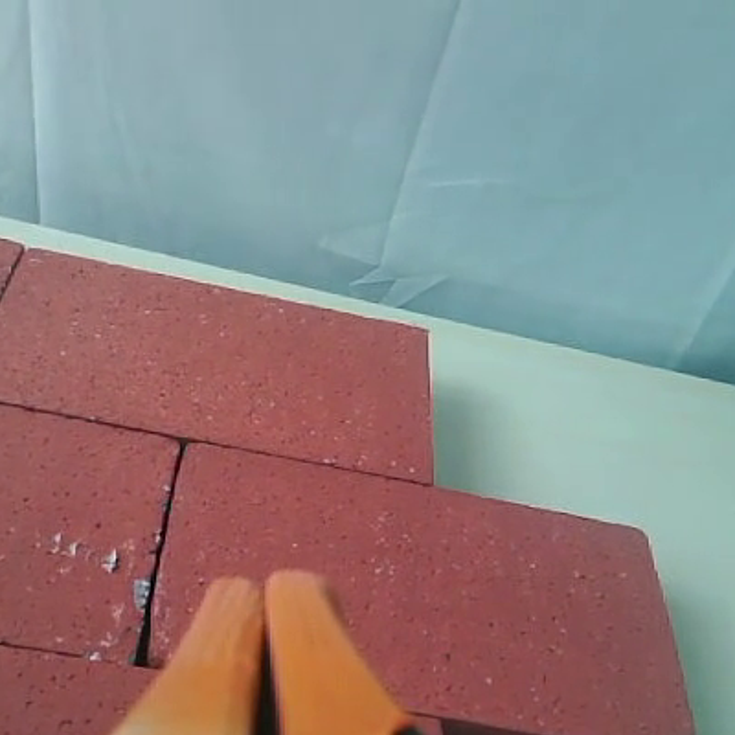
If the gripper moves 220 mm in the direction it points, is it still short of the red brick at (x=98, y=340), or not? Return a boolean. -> true
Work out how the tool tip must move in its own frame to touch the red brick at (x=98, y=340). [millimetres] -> left by 88 mm, down by 65 mm and forward by 358 mm
